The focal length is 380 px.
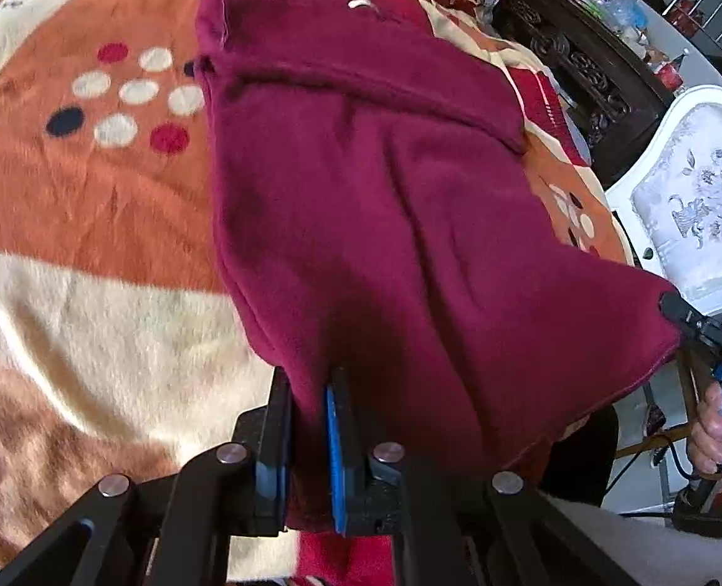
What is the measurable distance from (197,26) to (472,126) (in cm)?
29.7

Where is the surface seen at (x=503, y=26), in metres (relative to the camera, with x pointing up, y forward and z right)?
(1.044, 1.187, 0.615)

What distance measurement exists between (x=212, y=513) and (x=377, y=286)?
0.17 meters

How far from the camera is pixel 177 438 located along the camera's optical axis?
0.15m

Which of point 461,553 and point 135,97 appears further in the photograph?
point 135,97

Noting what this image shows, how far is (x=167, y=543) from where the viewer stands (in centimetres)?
5.0

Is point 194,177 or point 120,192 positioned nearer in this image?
point 120,192

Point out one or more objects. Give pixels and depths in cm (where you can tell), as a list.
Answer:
- white ornate chair (711, 206)
- dark red fleece garment (374, 169): 27.6 cm
- patterned bed blanket (19, 231): 14.8 cm
- dark carved wooden cabinet (579, 64): 95.8 cm

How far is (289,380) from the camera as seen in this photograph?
0.11 meters

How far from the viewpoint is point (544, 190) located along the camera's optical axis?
1.453 ft

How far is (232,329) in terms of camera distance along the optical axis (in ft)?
0.62

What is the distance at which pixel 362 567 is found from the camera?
0.17 meters

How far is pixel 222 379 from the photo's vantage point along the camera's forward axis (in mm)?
176

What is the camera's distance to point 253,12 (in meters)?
0.28

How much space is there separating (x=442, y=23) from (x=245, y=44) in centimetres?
46.7

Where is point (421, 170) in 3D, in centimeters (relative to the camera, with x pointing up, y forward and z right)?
(10.0, 30.5, 5.2)

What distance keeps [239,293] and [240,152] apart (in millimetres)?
107
